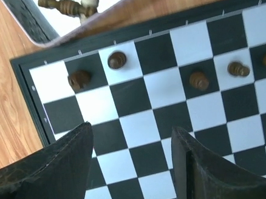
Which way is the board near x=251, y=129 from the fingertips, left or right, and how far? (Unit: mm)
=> Right 122 millimeters
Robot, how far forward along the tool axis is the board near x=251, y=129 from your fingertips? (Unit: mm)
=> 69 millimeters
